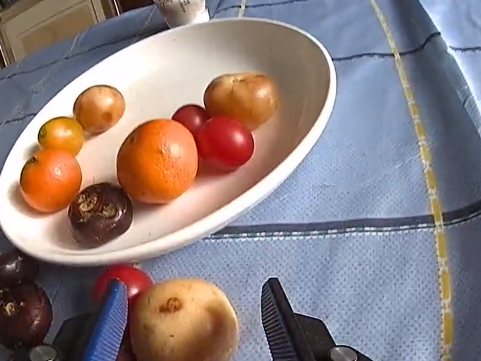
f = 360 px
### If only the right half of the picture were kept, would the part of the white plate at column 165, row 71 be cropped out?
Yes

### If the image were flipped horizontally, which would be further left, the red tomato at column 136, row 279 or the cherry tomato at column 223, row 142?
The cherry tomato

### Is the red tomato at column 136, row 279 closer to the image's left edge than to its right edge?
Yes

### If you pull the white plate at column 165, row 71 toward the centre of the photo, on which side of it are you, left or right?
Right

